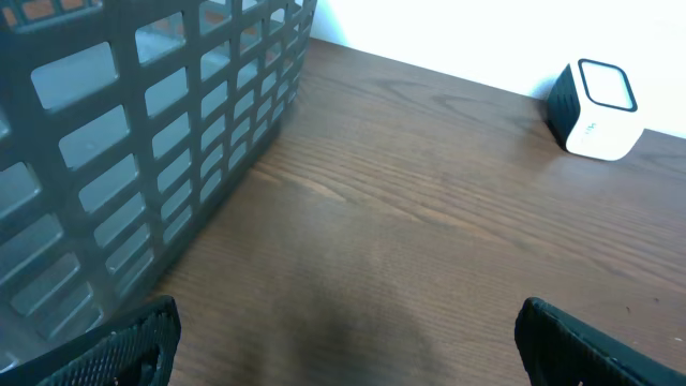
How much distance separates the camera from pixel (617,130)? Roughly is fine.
Approximately 0.42 m.
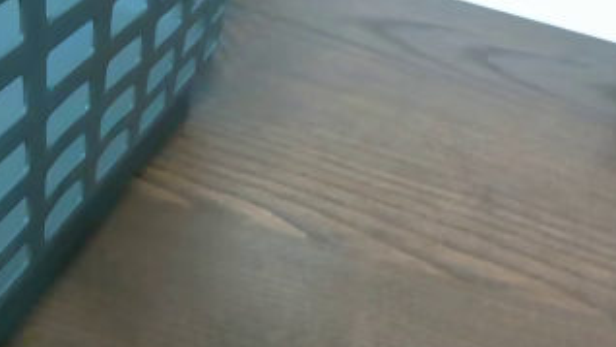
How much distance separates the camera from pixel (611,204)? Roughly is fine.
Approximately 0.38 m.
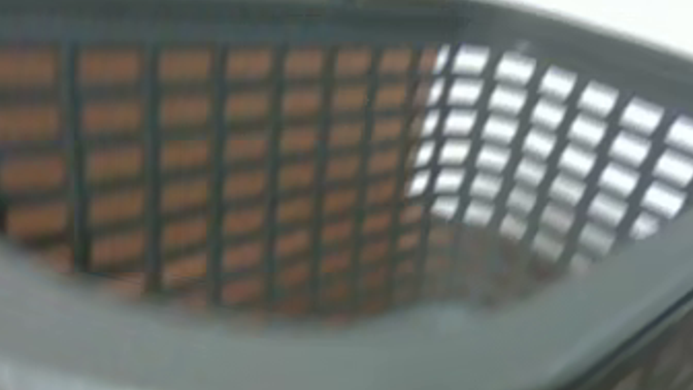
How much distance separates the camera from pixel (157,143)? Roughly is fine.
Approximately 0.33 m.
